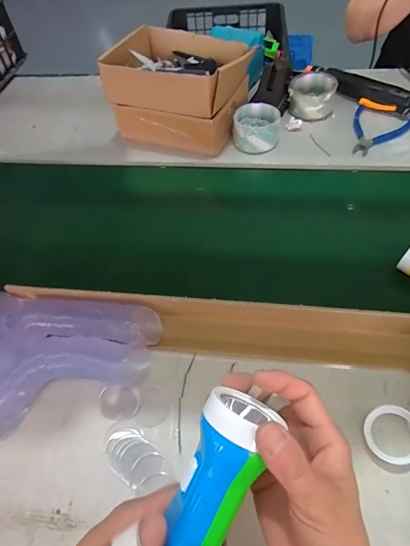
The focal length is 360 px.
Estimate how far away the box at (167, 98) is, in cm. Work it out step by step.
Edge pixels: (98, 66), (247, 97)
True size ≈ 29.0 cm
Size in the image = √((247 − 98)² + (97 − 66)²) = 152 px
Distance from the camera = focal length × true size / size in the image = 360 × 29.0 / 152 = 68.7 cm
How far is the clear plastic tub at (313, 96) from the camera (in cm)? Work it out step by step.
Edge pixels: (312, 71), (312, 121)
True size ≈ 9.8 cm
Size in the image = 121 − 71 = 50 px
Distance from the camera = focal length × true size / size in the image = 360 × 9.8 / 50 = 70.6 cm
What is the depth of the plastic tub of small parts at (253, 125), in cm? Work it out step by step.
Edge pixels: (256, 103), (256, 154)
True size ≈ 9.4 cm
Size in the image = 154 − 103 = 51 px
Distance from the camera = focal length × true size / size in the image = 360 × 9.4 / 51 = 66.4 cm
